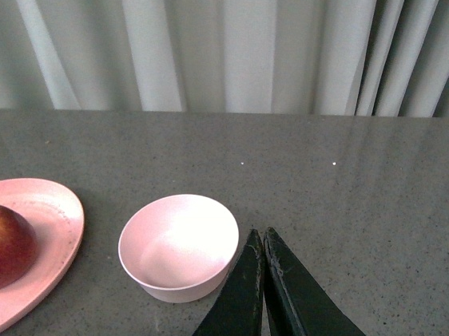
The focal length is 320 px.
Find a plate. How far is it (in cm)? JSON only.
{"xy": [47, 203], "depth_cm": 41.7}
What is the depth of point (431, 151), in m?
0.538
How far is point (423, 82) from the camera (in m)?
0.583
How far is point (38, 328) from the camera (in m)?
0.290
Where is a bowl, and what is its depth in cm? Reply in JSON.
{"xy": [178, 242], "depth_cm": 37.1}
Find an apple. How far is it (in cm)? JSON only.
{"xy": [8, 237], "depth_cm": 30.8}
